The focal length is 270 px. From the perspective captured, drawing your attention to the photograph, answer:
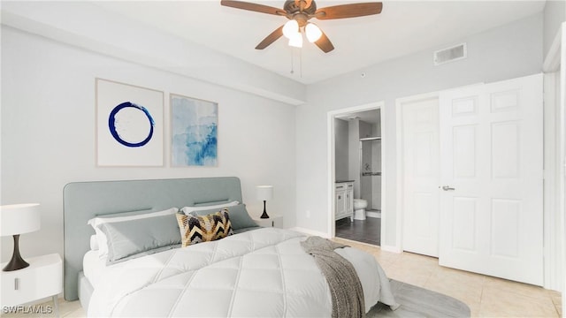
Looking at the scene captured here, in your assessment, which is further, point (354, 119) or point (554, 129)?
point (354, 119)

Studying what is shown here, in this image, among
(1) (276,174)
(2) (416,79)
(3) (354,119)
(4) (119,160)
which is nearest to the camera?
(4) (119,160)

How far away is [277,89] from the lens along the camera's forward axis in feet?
14.2

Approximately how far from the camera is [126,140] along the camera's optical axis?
9.66ft

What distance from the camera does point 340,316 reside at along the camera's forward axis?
1680 millimetres

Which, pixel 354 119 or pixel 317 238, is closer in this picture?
pixel 317 238

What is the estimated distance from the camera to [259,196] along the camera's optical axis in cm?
397

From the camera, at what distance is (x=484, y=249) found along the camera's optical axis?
9.64 ft

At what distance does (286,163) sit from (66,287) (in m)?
3.35

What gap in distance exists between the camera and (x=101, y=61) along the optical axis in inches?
110

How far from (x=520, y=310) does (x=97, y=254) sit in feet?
12.1

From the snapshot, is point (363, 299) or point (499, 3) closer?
point (363, 299)

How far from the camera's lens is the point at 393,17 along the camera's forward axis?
2717mm

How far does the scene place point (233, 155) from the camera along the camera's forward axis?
4031 mm

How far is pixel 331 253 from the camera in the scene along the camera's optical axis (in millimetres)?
2068

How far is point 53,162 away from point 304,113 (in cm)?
367

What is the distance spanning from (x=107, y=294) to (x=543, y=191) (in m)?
3.83

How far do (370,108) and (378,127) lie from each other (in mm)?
3133

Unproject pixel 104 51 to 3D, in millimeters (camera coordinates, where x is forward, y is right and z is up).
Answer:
(2729, -1825, 1100)

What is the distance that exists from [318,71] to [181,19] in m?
2.18

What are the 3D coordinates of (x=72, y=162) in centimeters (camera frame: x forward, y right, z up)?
(261, -206, -4)

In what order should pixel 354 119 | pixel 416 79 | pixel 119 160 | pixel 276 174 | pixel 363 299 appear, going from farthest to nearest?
1. pixel 354 119
2. pixel 276 174
3. pixel 416 79
4. pixel 119 160
5. pixel 363 299

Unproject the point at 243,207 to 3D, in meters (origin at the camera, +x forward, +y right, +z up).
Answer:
(3.35, -0.49, -0.61)
